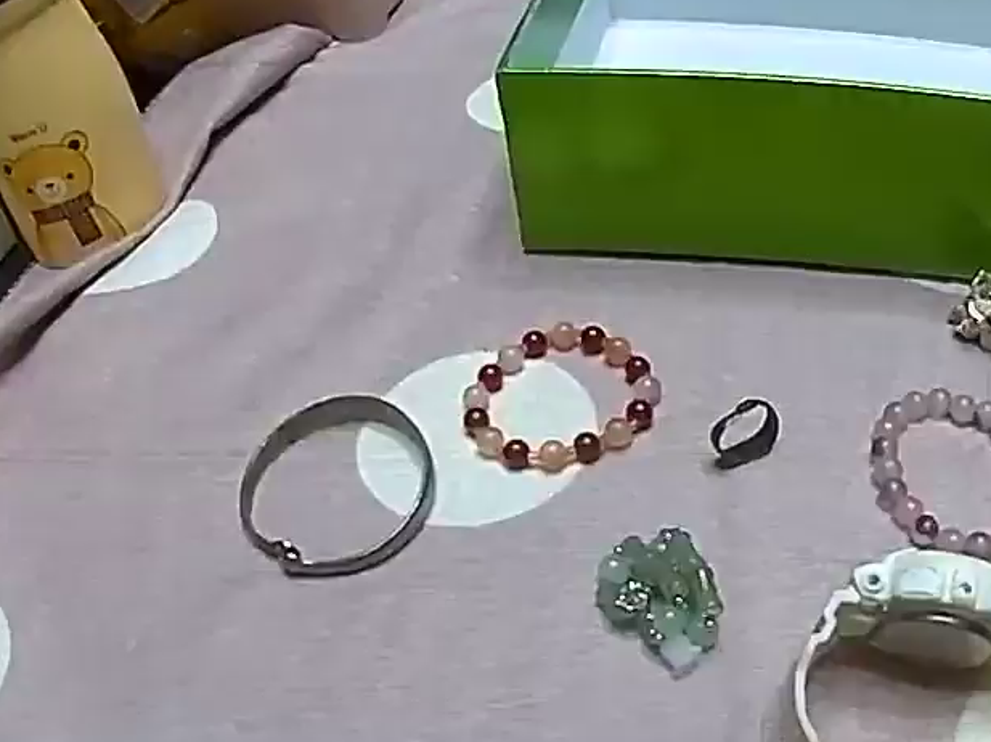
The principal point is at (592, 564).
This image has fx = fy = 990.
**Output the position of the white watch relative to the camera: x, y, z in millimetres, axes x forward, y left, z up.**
(229, -80, -44)

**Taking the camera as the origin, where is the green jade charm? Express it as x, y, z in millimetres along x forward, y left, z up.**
(241, -15, -22)

